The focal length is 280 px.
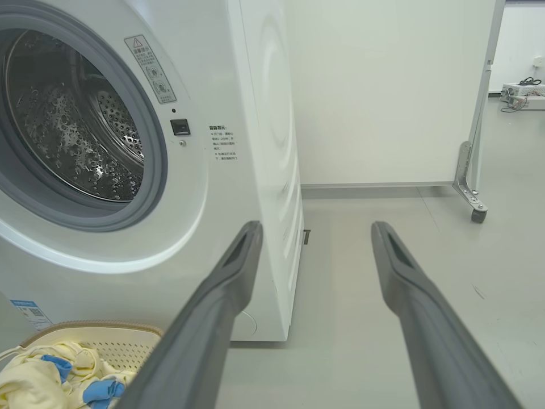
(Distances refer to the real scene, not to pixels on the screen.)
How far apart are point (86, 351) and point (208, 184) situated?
1.349 ft

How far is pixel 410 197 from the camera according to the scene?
1.074m

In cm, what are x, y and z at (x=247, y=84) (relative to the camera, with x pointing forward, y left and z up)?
(36.0, 3.0, 14.8)

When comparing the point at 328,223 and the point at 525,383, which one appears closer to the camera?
the point at 525,383

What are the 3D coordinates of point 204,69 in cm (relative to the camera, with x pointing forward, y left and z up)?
(33.3, 7.5, 15.1)

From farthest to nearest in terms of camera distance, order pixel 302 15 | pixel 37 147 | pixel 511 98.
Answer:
pixel 511 98
pixel 302 15
pixel 37 147

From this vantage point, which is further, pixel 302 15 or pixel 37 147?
pixel 302 15

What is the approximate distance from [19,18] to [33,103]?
0.307m

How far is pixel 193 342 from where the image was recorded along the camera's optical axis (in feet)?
0.205

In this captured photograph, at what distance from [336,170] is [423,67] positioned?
0.416 m

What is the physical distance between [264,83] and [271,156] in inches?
4.40

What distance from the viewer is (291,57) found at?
871mm

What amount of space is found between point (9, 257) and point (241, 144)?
0.503m

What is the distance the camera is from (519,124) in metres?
1.785

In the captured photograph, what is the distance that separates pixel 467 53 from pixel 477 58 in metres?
0.036

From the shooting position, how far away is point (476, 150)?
91.2cm

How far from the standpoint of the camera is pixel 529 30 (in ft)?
7.227

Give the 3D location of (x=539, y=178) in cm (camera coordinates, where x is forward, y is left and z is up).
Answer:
(106.4, -115.6, 11.9)

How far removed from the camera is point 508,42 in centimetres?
228.0

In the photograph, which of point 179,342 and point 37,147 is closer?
point 179,342

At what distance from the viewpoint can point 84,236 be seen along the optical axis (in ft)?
1.679

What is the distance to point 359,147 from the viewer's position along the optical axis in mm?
966

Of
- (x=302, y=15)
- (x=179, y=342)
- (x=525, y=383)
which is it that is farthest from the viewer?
(x=302, y=15)
